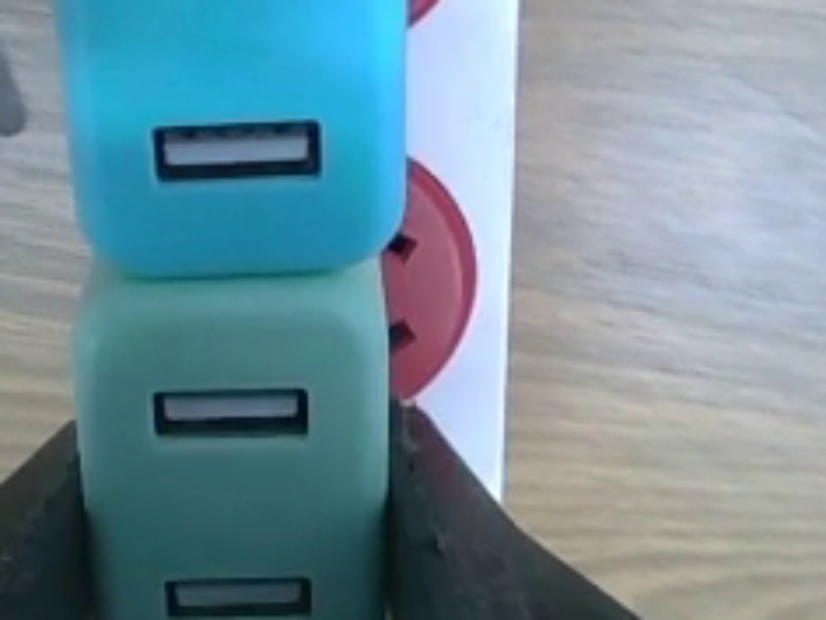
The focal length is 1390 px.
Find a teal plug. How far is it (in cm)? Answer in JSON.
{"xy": [232, 397], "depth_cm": 12.0}
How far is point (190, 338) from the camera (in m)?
0.117
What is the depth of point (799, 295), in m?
0.191
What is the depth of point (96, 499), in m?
0.123
